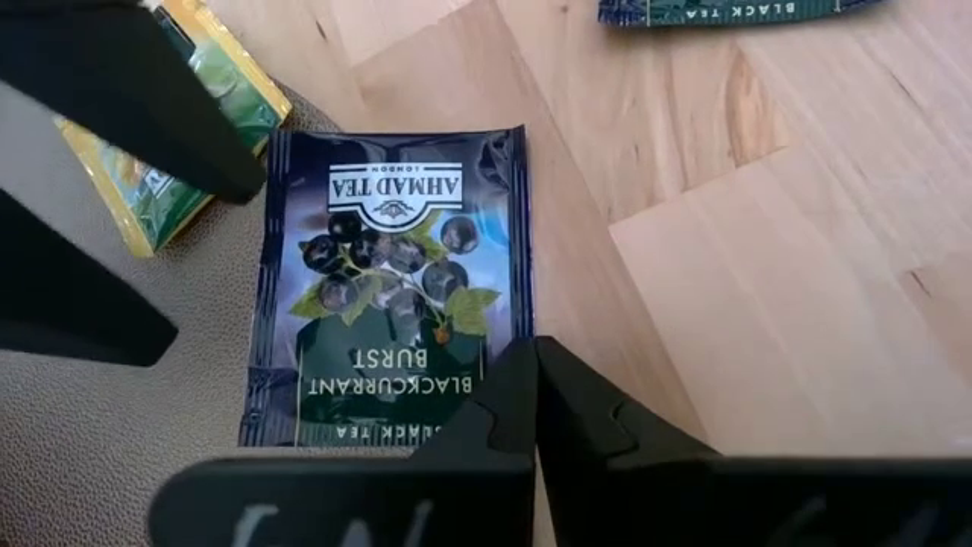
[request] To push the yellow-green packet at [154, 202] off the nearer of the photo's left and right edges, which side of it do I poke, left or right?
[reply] Right
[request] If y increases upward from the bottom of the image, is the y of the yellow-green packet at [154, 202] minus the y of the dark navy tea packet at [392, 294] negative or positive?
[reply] Positive
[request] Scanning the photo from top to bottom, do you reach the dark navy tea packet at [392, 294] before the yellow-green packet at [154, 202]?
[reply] No
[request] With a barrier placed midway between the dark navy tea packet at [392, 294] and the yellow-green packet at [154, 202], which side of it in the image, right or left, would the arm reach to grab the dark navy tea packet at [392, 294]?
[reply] Right
